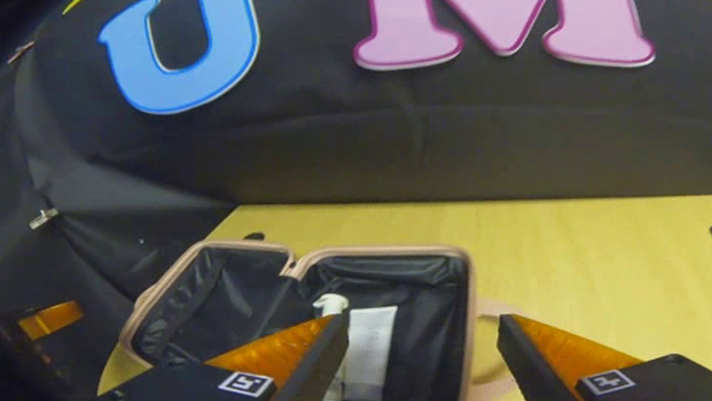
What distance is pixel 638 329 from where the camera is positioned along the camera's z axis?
7.31 inches

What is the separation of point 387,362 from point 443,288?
12.9 centimetres

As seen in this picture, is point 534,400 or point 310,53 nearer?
point 534,400

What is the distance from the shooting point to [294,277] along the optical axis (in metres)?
0.373

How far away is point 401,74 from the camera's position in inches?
12.96

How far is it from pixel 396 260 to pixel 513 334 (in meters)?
0.267

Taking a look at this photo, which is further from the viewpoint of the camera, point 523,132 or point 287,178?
point 287,178

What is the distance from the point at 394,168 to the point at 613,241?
0.381 meters

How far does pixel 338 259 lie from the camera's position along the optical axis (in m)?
0.401

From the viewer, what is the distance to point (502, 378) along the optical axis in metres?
0.221

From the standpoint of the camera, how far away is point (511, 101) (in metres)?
0.319

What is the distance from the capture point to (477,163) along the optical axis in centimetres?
41.8

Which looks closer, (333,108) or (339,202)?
(333,108)

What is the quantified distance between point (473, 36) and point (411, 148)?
21.2 centimetres

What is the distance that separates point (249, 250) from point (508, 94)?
1.475ft

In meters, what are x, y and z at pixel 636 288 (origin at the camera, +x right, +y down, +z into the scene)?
(0.366, 0.126, 0.234)

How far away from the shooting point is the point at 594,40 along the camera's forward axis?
0.657 feet

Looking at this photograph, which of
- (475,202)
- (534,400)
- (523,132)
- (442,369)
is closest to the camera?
(534,400)

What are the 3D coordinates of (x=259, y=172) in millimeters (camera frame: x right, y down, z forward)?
(-181, -62, 525)

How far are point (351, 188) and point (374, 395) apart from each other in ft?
1.244

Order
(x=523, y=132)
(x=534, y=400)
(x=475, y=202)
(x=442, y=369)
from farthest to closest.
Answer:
1. (x=475, y=202)
2. (x=523, y=132)
3. (x=442, y=369)
4. (x=534, y=400)

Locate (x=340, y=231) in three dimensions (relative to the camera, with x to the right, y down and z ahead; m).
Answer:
(-0.027, 0.061, 0.513)

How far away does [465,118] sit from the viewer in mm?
359
